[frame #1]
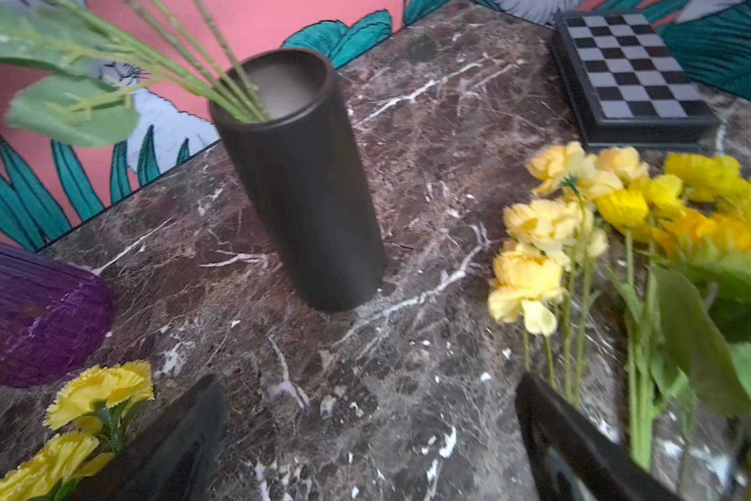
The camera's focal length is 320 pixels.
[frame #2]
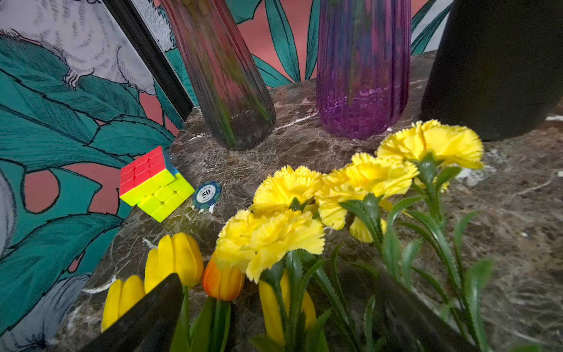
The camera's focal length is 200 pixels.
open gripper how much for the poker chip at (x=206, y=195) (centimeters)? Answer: 3.9 cm wide.
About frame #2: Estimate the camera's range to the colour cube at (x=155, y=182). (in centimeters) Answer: It's about 22.2 cm away.
